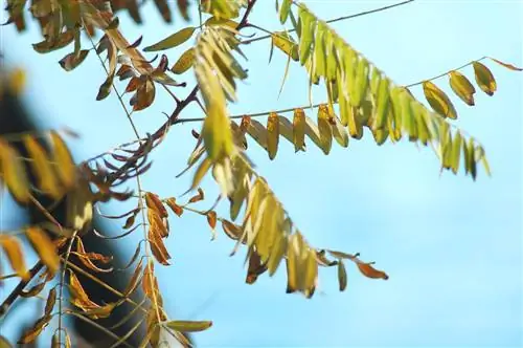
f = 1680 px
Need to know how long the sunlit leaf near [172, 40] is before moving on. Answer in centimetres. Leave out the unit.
3.8
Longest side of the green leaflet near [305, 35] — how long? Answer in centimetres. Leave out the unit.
3.5
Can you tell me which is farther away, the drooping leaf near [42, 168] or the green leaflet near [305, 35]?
green leaflet
